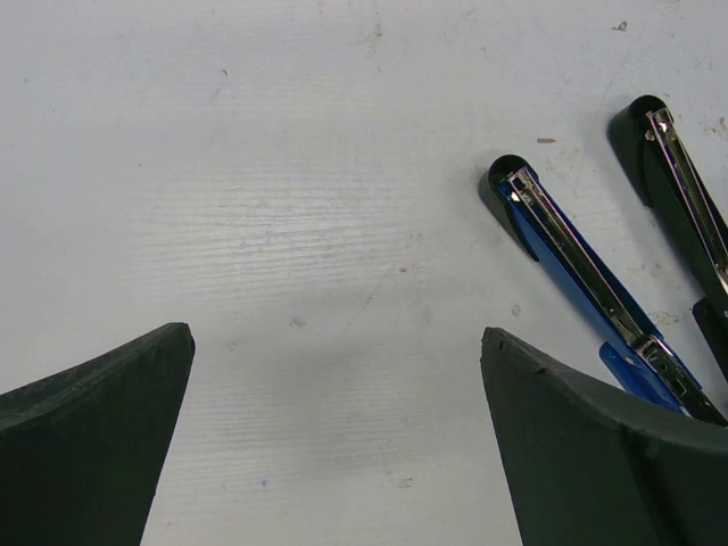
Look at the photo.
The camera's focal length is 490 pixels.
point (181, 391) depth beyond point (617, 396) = 50 millimetres
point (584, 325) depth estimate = 319 millimetres
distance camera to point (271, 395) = 293 millimetres
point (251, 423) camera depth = 291 millimetres
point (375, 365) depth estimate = 301 millimetres
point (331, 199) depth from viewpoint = 299 millimetres
